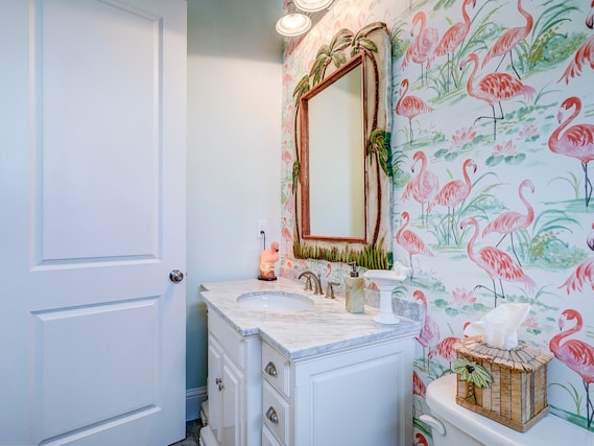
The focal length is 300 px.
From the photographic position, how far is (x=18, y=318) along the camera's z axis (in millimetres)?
1154

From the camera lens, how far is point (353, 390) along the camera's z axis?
3.07 feet

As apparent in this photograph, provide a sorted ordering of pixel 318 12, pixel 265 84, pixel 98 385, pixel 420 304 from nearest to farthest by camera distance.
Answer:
pixel 420 304, pixel 98 385, pixel 318 12, pixel 265 84

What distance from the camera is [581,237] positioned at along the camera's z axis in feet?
2.27

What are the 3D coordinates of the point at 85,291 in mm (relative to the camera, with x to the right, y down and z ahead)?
(-918, 298, 1275)

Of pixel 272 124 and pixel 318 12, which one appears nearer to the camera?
pixel 318 12

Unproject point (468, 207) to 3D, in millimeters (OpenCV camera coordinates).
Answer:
(519, -48, 914)

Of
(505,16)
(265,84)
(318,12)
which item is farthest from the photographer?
(265,84)

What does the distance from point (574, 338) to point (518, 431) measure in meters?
0.25

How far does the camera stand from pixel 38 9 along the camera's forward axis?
1.18 m

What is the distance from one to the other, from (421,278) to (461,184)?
1.13ft

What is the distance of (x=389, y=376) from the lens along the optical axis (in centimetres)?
101

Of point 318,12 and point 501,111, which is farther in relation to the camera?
point 318,12

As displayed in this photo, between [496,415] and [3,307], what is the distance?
165cm

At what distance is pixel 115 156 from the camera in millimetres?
1339

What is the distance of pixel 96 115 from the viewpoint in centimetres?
130

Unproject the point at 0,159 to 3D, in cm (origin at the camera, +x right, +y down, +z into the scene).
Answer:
(-113, -24, 112)

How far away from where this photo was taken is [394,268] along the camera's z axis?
3.67 feet

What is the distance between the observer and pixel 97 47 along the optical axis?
130 cm

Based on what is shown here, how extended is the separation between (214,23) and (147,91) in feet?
2.32

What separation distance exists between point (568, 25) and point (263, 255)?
152cm

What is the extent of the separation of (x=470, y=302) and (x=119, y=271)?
1.40 metres
